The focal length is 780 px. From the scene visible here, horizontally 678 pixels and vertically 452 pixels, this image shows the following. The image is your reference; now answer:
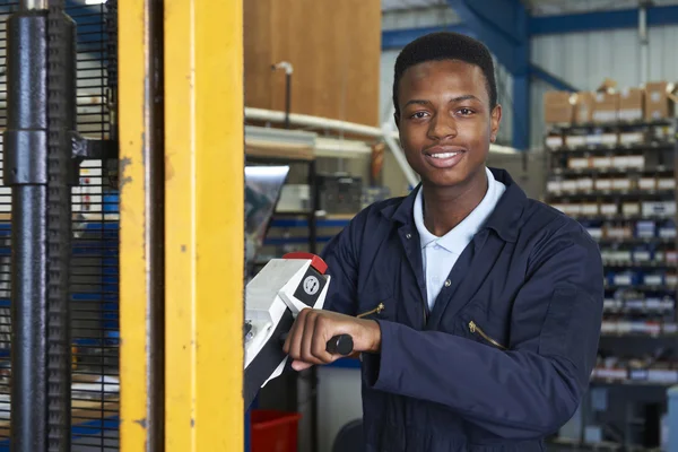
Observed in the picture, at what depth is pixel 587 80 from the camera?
55.1 ft

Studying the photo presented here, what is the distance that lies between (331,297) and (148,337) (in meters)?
0.93

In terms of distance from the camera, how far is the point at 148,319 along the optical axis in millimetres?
970

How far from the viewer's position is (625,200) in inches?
301

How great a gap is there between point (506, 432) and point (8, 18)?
3.35 ft

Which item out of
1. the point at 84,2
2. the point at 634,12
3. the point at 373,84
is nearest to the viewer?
the point at 84,2

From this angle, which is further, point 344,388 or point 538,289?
point 344,388

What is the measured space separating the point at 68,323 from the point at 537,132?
16.8 meters

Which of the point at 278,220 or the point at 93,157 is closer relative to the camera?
the point at 93,157

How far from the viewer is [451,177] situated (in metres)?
1.67

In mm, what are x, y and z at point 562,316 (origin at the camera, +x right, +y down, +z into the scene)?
(405, 165, 1421)

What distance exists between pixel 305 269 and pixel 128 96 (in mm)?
462

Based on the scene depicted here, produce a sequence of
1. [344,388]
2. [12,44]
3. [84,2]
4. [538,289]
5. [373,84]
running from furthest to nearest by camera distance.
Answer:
[373,84] > [344,388] > [538,289] > [84,2] > [12,44]

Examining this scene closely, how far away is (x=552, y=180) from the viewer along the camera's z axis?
7742 mm

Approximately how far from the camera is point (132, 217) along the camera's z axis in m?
0.97

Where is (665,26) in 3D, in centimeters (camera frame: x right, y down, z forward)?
(650, -398, 1559)

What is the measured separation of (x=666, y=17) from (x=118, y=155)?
52.0ft

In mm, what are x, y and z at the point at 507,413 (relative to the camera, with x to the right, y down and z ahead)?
(286, 316, 1323)

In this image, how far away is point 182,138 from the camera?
965 mm

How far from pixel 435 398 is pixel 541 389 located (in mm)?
187

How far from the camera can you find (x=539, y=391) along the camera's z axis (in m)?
1.33

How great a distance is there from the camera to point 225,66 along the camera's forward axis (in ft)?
3.23

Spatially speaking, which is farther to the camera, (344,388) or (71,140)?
(344,388)
